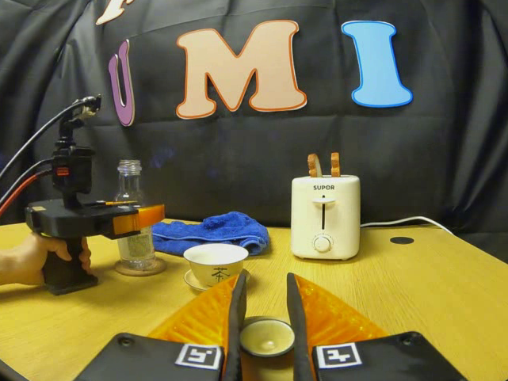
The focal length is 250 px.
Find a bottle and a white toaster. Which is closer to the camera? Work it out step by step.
Bottle: pixel (136, 249), depth ≈ 34.9 cm
White toaster: pixel (322, 196), depth ≈ 41.9 cm
Comparison: 34.9 < 41.9
Closer: bottle
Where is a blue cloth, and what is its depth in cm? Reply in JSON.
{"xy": [231, 227], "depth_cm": 52.9}
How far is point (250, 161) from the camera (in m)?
0.693
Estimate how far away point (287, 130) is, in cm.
65.9
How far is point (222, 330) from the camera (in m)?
0.080
